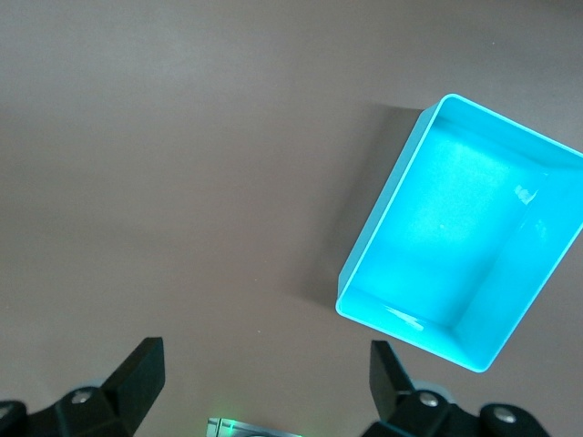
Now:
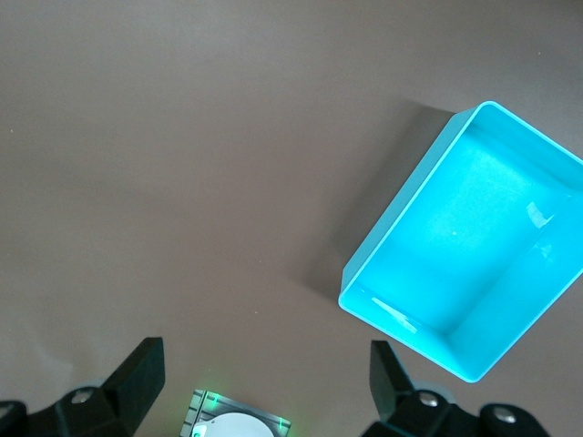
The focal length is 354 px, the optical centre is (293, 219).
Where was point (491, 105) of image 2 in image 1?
[453, 97]
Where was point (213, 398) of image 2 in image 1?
[229, 425]
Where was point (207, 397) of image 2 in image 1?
[222, 424]
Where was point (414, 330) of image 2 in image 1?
[421, 328]
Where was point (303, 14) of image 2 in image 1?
[264, 36]
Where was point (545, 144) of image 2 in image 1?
[511, 127]
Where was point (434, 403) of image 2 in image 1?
on the gripper
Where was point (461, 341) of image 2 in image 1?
[466, 332]
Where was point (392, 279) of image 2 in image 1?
[388, 279]
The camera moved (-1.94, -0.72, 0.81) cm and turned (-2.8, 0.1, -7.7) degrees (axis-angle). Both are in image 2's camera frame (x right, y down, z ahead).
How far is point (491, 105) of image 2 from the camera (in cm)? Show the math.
Same point in image 1: (453, 97)
Lens distortion: small
Corrected for the turn = (453, 97) rotated by (2.8, -0.1, 7.7) degrees = (471, 101)
Shift in x = 471 - 491 = -20 px
Pixels from centre = 471 - 293 = 178 px
Depth = (focal length · move right - pixels from centre · move ahead) / shift = (354 · (-1.94) - 178 · 0.81) / (-20) = (-686.76 - 144.18) / (-20) = -830.94 / (-20) = 41.5 cm
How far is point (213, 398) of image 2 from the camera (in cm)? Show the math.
Same point in image 1: (229, 425)
Lens distortion: small
Corrected for the turn = (229, 425) rotated by (2.8, -0.1, 7.7) degrees = (205, 393)
Shift in x = 205 - 213 = -8 px, too small to triangulate
Depth by eye ≈ 66.8 cm
